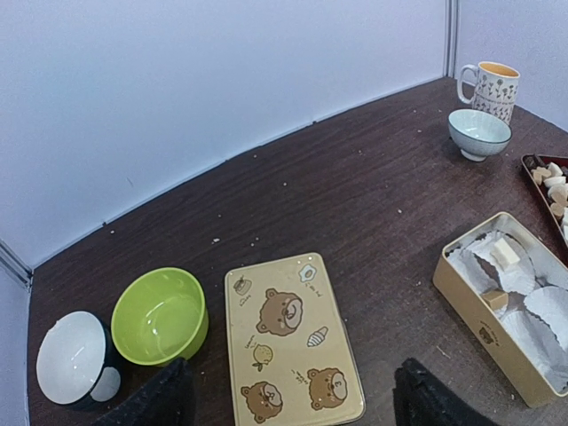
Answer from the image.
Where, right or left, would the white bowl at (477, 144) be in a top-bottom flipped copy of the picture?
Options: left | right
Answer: right
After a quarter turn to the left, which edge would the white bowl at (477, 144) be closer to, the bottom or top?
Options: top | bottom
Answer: top
